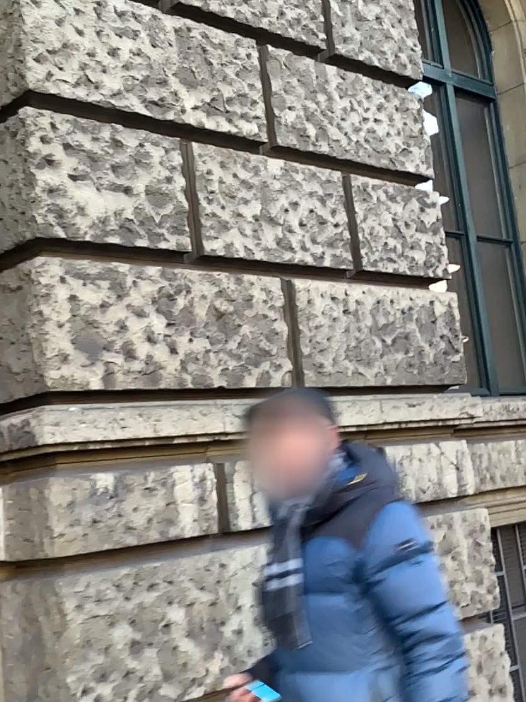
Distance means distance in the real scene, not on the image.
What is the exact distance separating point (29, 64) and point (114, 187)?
0.50 metres

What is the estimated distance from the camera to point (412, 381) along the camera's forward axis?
4.47 metres

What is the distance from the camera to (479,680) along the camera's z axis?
4.36m

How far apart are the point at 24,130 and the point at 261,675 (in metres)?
1.96

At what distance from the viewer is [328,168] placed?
14.2 ft

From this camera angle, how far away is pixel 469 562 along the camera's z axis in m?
4.46

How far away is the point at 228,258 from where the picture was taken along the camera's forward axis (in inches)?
151

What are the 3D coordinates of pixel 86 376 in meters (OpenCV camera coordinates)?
(-0.57, 0.08, 3.31)

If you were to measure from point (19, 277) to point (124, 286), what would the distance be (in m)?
0.34

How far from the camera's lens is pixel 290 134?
166 inches

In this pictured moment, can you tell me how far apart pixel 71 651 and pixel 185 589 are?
16.1 inches

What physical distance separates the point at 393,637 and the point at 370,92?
3.06m

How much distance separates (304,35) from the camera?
439 cm

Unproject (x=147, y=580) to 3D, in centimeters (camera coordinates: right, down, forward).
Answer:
(-37, 74, 333)

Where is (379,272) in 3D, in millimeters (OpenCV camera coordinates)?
(519, -348, 4442)

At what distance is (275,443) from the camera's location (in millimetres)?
2429

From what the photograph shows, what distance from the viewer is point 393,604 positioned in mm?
2249
